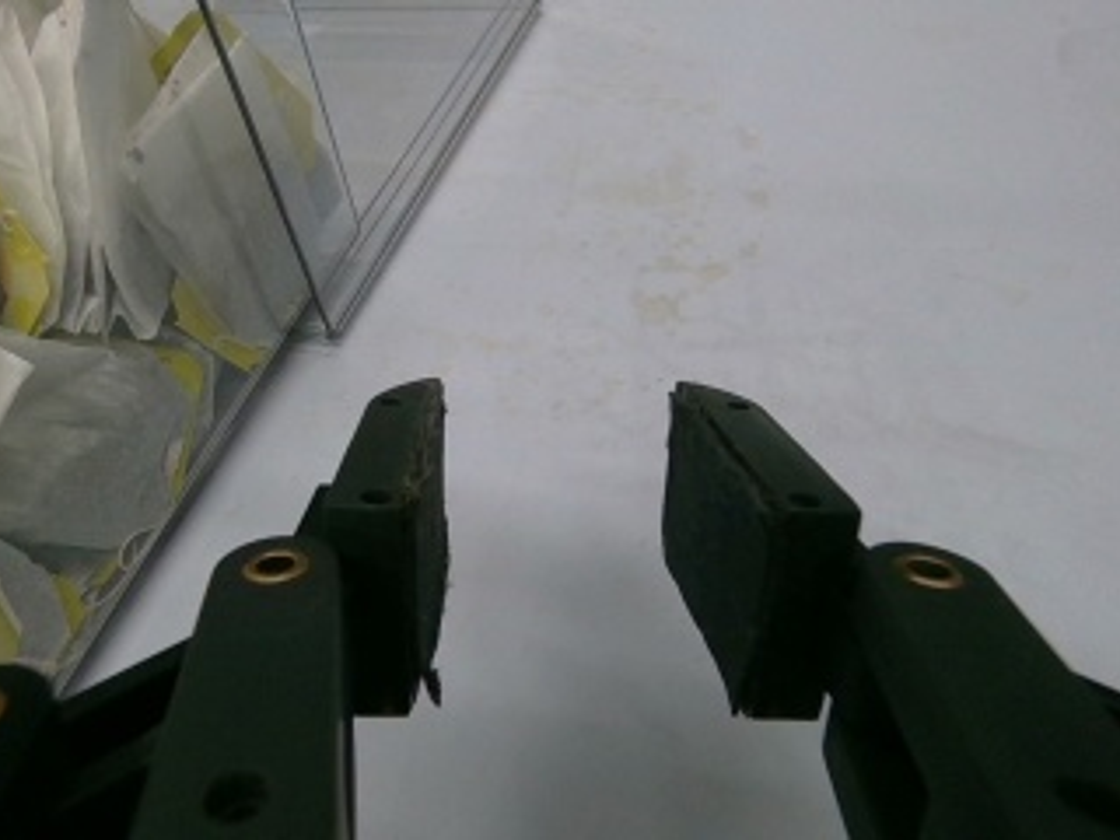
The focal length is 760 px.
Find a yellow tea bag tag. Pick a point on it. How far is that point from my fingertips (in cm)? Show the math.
Where the fingertips would meet: at (556, 464), depth ≈ 11.2 cm
Yellow tea bag tag: at (19, 257), depth ≈ 12.4 cm
Ahead = object depth − fingertip depth = 12.4 − 11.2 = 1.2 cm
Right of the fingertips ≈ -8.7 cm
Down from the fingertips ≈ -3.3 cm
Total distance = √(ahead² + right² + down²) = √(1.2² + (-8.7)² + (-3.3)²) = 9.4 cm
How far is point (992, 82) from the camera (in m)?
0.22
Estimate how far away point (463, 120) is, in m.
0.24
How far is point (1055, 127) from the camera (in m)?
0.20
